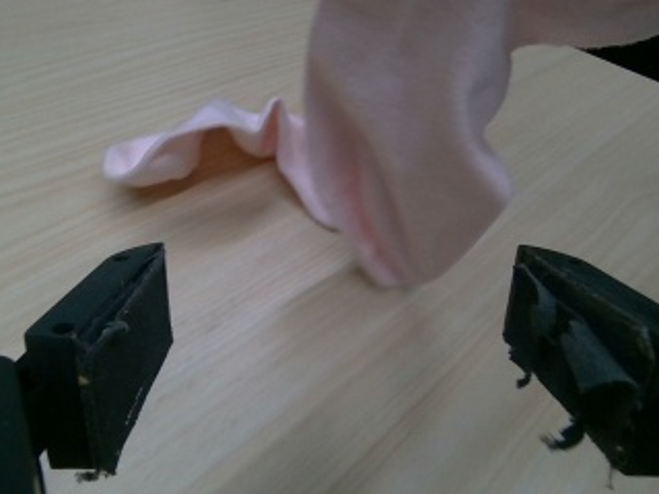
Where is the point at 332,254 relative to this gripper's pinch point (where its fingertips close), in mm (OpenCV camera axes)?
(-1, -4, 82)

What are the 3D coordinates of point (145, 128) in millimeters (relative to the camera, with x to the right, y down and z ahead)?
(-101, -65, 238)

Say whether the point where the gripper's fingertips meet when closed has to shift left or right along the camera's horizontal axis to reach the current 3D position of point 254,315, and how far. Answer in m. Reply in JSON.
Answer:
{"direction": "left", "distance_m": 0.030}

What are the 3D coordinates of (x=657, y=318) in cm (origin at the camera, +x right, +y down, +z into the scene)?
(4.9, 1.1, 7.1)

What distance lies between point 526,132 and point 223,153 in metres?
0.197

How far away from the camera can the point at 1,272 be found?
161 mm

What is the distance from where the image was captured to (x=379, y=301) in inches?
7.20

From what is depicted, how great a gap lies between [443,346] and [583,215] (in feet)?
0.425

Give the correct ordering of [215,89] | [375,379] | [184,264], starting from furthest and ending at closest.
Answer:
[215,89], [184,264], [375,379]

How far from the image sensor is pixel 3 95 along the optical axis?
0.238 metres

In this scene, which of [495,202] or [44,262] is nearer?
[495,202]

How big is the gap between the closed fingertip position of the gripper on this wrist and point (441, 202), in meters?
0.048

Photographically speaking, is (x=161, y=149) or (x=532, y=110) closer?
(x=161, y=149)

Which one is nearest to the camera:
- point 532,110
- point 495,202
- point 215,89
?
point 495,202

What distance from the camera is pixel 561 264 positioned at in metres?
0.089

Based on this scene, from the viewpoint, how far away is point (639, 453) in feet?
0.227

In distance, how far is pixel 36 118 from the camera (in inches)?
9.05

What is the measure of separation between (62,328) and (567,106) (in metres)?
0.366

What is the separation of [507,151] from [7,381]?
0.917 ft

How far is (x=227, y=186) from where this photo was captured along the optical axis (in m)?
0.216

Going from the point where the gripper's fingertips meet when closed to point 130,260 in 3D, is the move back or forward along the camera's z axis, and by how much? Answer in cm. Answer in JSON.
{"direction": "back", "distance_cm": 2.8}

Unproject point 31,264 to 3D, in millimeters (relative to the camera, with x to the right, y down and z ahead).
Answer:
(-117, 7, 166)

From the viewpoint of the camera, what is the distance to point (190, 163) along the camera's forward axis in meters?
0.209

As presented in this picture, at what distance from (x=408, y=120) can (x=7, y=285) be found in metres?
0.154

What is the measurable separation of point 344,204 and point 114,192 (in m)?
0.111

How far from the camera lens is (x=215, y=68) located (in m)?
0.297
